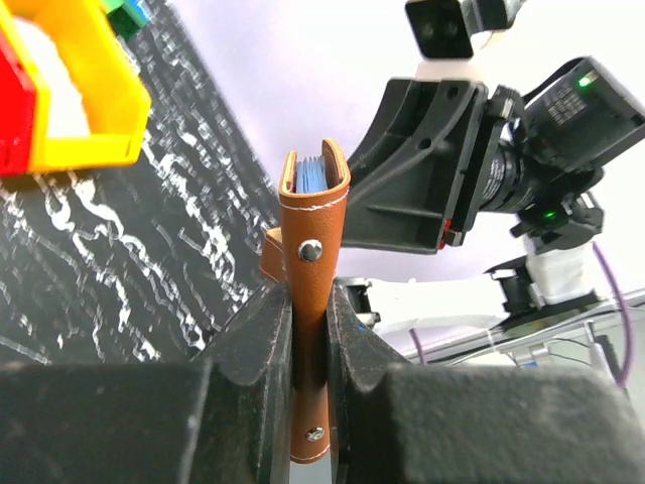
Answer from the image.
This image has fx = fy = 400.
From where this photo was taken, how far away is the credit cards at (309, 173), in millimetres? Approximately 122 millimetres
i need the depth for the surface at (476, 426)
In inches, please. Approximately 1.2 inches
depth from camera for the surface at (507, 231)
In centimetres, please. Approximately 70.0 centimetres
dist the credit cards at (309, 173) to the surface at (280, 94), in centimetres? Approximately 64.8 centimetres
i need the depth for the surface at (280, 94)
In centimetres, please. Approximately 71.6 centimetres
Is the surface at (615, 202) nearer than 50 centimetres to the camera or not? Nope
